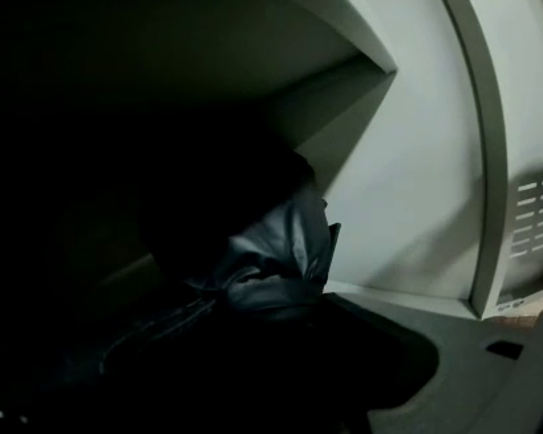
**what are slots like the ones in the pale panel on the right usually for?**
letting air through

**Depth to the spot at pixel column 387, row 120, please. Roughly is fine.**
120 millimetres

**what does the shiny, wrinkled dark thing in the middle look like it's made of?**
it looks like a smooth, flexible material such as plastic, leather or coated fabric.

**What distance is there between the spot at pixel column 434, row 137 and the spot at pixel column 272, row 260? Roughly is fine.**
129 millimetres

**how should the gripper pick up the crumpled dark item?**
pinch a loose fold gently and lift slowly, since it looks soft and could snag or slip.

